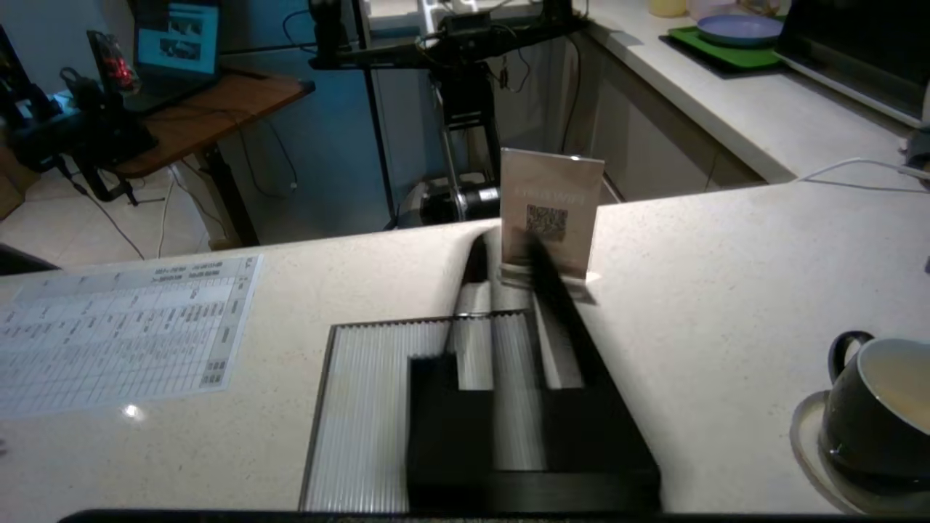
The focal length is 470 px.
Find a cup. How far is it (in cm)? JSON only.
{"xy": [876, 412], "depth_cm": 31.7}
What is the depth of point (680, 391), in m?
0.436
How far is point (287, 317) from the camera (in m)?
0.524
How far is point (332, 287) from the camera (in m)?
0.561
